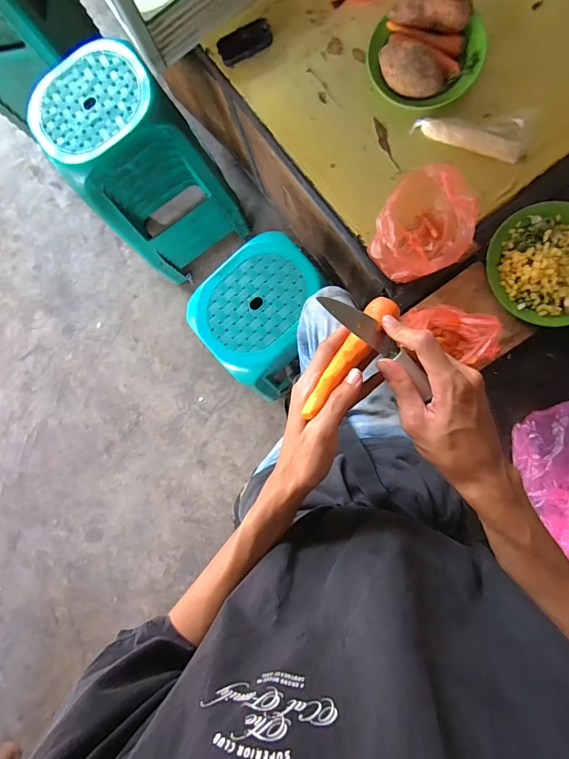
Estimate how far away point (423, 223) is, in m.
0.571
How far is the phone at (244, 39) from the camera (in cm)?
74.4
